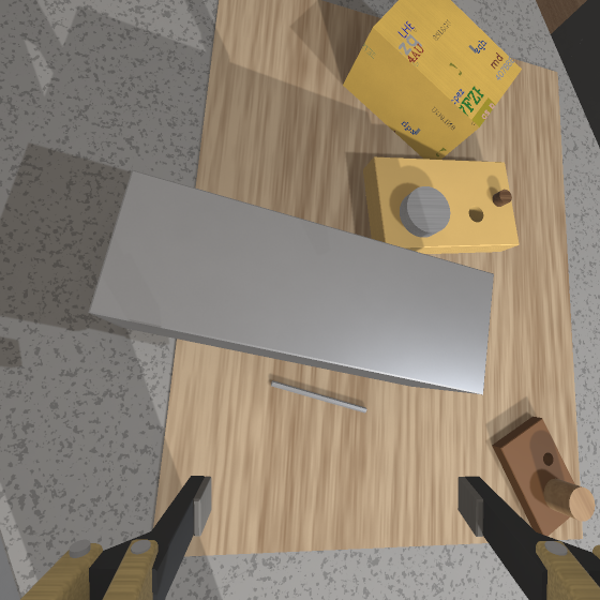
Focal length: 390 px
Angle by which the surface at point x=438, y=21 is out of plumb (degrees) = 90
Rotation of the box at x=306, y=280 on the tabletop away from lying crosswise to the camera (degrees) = 11
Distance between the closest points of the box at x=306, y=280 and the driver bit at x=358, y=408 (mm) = 14
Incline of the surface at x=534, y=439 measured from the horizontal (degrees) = 0
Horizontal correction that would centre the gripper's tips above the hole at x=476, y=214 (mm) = 215
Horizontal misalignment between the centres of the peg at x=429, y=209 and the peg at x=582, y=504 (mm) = 227
